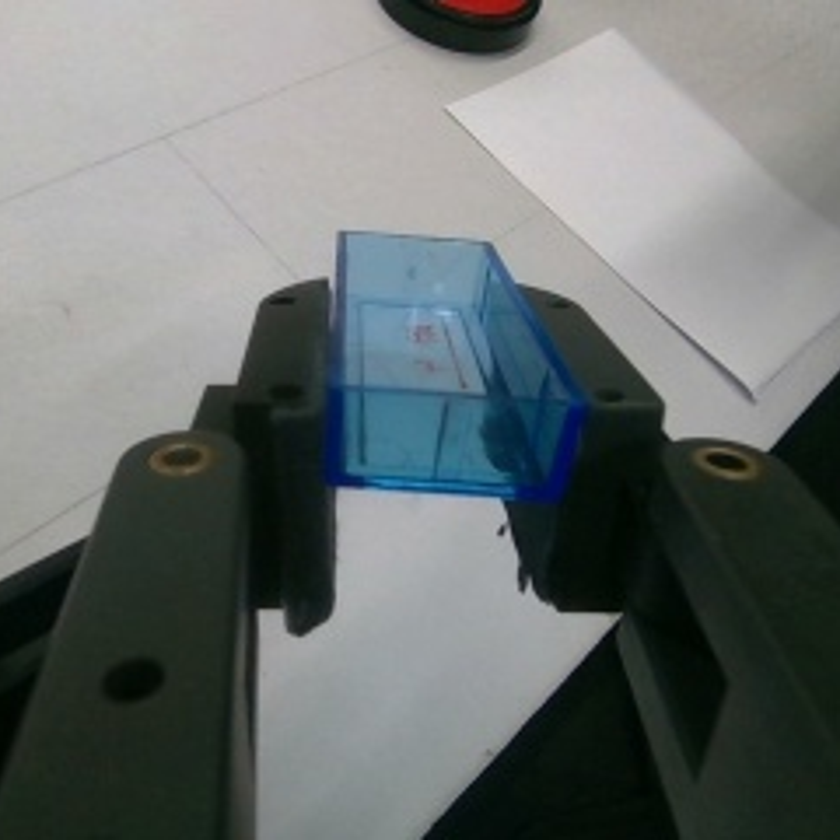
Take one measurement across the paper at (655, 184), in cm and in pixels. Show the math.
True size ≈ 14.9 cm
Opposite edges: (530, 72), (820, 331)
Apparent size = sqrt((820 - 530)^2 + (331 - 72)^2) = 389 px
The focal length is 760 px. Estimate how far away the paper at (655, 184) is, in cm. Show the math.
Depth = focal length * true size / apparent size = 760 * 14.9 / 389 = 29.1 cm
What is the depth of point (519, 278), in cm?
25.0
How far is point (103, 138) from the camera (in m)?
0.24
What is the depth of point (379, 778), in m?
0.17
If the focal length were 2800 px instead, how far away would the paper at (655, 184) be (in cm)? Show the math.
Depth = focal length * true size / apparent size = 2800 * 14.9 / 389 = 107.2 cm
